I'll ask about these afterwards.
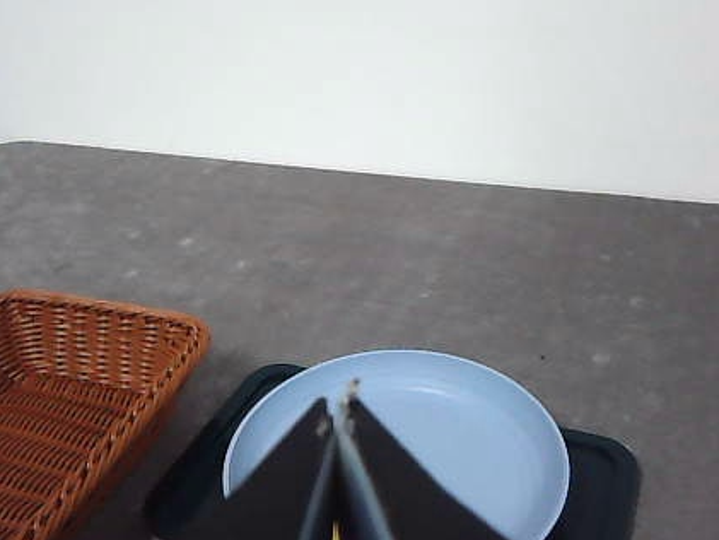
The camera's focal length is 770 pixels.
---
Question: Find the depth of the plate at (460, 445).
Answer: Its depth is about 47.9 centimeters.

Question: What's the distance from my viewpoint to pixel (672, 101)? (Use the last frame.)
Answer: The camera is 71.7 centimeters from pixel (672, 101).

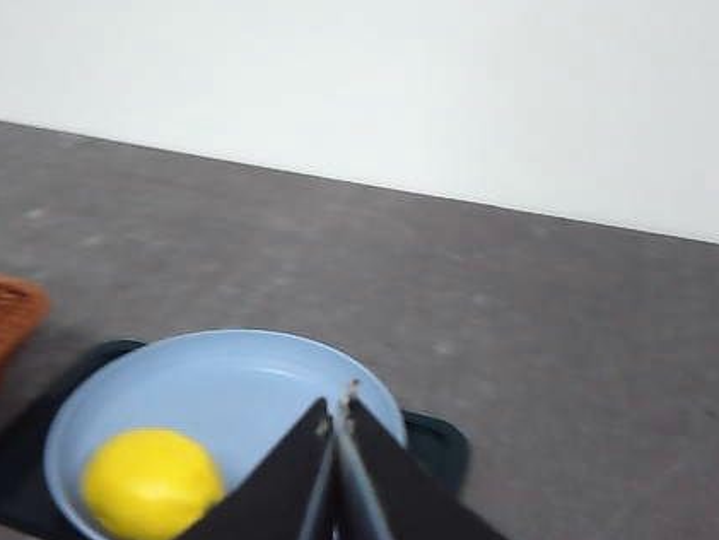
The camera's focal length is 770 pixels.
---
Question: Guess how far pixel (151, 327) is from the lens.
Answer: The camera is 56.9 centimeters from pixel (151, 327).

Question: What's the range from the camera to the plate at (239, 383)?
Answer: It's 50.1 centimeters away.

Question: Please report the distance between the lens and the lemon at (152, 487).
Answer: 36.7 centimeters, roughly.

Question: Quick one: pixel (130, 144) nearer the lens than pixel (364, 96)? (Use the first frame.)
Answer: nope

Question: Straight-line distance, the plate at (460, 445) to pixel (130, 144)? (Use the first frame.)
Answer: It's about 65.4 centimeters.

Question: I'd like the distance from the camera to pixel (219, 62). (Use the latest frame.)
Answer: Close to 80.4 centimeters.

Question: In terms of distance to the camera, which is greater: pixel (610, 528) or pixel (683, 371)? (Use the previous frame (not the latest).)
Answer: Pixel (683, 371).

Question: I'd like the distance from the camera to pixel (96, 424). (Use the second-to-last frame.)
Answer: I'd say 52.0 centimeters.

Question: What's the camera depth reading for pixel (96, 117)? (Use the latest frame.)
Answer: I'd say 86.8 centimeters.

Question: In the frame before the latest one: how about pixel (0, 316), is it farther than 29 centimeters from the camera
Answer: yep

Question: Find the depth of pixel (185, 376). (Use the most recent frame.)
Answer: Roughly 49.4 centimeters from the viewpoint.

